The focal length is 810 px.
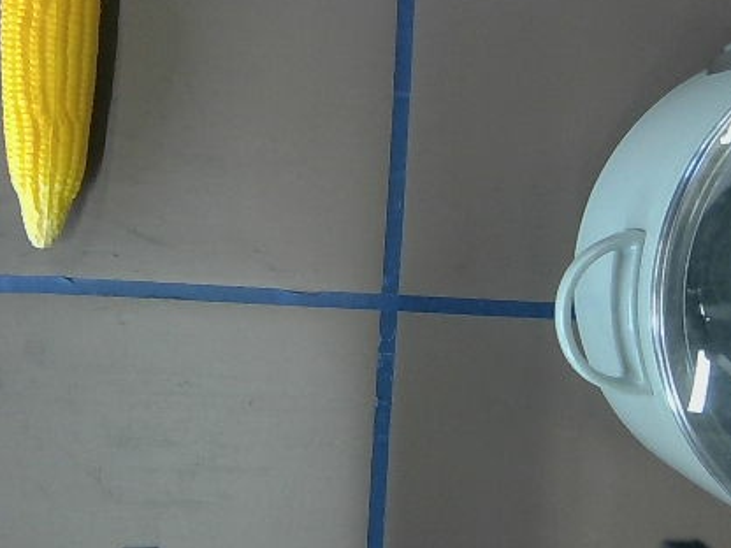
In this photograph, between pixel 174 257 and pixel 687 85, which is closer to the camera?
pixel 687 85

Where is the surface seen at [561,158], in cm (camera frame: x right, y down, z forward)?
(11.3, -6.7, 47.4)

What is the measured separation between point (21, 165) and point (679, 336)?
342 mm

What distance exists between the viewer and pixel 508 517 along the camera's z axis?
1.612ft

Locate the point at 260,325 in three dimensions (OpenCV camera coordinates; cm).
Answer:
(-6.2, 3.1, 48.0)

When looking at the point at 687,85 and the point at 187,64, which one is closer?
the point at 687,85

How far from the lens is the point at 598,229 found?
42.3cm

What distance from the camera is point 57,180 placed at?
441 mm

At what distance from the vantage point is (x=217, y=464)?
487 mm

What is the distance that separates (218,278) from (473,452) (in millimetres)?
184

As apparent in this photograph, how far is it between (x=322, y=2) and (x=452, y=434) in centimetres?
26.4

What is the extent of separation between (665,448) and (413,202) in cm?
18.9

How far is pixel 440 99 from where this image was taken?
0.470m

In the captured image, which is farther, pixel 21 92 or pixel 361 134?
pixel 361 134

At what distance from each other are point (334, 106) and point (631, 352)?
21.6 centimetres

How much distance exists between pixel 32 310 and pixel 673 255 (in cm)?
35.4

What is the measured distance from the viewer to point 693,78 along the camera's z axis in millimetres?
430

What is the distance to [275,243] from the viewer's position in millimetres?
476

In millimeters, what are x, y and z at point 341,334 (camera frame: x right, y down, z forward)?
(-14, 36, 481)

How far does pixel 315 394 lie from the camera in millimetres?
484

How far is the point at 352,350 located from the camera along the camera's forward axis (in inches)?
18.97
